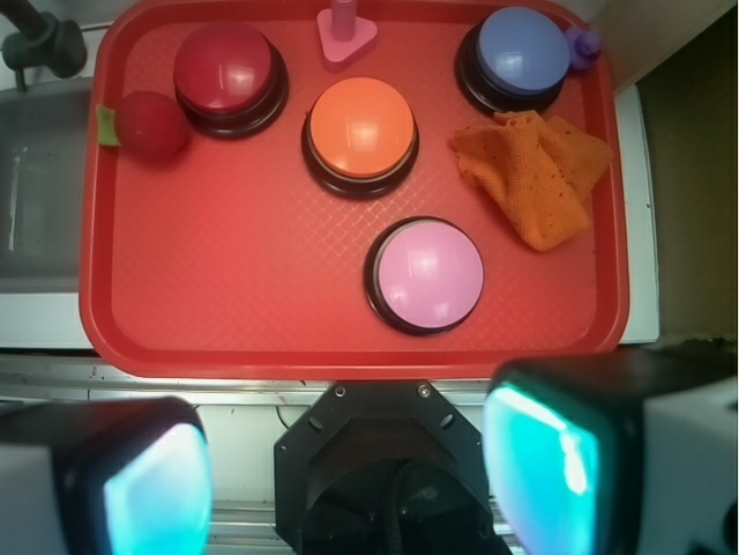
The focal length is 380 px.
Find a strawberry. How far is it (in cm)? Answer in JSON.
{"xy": [150, 124], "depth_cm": 25.1}
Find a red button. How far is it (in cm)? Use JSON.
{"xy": [229, 68], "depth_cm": 25.8}
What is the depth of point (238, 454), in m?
0.276
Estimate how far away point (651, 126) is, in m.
0.291
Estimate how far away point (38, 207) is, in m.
0.342
